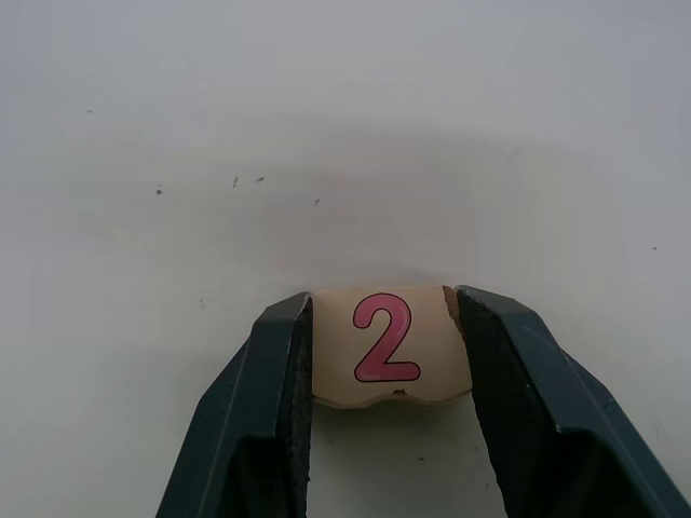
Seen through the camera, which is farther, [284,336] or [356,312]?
[356,312]

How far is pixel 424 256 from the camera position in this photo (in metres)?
0.122

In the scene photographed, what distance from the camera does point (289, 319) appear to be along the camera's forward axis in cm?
7.8

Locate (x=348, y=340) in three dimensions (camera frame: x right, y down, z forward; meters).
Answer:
(0.000, 0.019, 0.093)

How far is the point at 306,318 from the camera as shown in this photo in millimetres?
88

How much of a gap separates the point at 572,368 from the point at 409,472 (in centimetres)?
5.0

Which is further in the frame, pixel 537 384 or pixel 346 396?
pixel 346 396

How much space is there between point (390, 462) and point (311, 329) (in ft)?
0.122

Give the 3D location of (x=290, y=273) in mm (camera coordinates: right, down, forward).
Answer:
(-16, 5, 119)

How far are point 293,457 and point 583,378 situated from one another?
45mm

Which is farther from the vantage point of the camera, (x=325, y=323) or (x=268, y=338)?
(x=325, y=323)

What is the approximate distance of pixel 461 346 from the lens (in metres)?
0.092

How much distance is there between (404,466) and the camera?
0.097m

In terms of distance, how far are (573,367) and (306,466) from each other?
0.162 feet

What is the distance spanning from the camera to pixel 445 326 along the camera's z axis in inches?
3.70

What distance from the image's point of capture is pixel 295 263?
0.397 ft

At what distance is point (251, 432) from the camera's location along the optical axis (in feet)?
0.189

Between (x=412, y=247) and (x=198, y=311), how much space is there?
2.45 inches

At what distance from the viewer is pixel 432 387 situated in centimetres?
8.8

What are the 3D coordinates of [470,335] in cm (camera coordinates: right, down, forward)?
(2.6, 1.7, 8.9)
